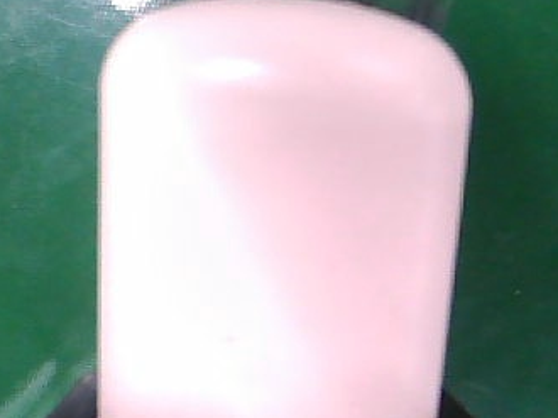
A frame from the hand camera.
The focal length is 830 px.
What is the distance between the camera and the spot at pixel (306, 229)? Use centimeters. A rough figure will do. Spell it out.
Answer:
Nine centimetres.
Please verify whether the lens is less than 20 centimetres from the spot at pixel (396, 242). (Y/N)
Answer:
Y.
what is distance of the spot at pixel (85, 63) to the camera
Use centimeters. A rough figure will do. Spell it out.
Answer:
Twenty-one centimetres.
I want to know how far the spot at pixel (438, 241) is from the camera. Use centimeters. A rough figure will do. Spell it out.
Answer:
Ten centimetres.
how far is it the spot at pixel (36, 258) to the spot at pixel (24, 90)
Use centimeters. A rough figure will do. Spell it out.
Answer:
Five centimetres.
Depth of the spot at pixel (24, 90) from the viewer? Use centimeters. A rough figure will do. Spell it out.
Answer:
Twenty-one centimetres.
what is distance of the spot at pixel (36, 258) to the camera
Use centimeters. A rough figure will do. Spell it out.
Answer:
Twenty-three centimetres.
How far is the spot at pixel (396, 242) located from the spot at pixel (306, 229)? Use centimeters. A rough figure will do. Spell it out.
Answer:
One centimetre.
